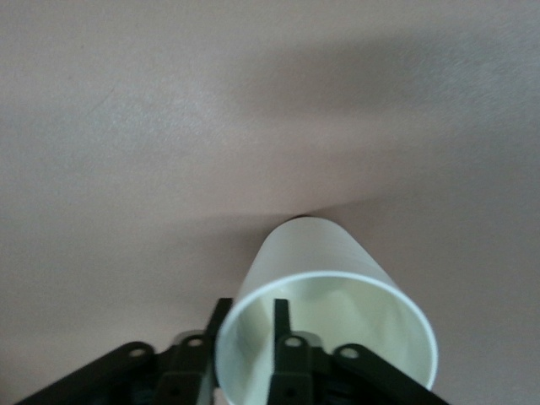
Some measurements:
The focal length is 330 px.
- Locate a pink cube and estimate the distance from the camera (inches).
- The camera can't see the pink cube from here.
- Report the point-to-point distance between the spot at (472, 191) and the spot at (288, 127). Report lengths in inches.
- around 4.1 in
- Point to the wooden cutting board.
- I can't answer that: there isn't a wooden cutting board in the photo.
